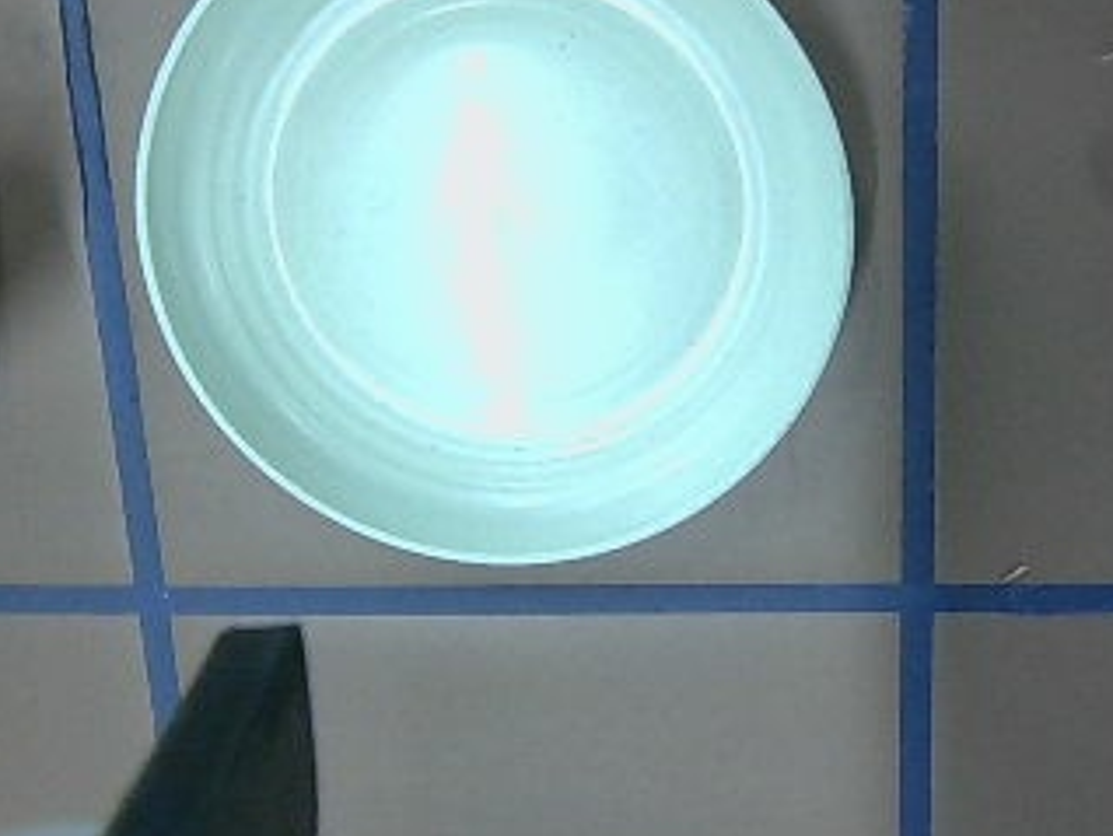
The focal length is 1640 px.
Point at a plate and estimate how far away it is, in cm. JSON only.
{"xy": [495, 211], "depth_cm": 46.4}
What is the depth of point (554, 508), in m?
0.477
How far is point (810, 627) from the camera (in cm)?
50.2
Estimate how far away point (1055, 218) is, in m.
0.462
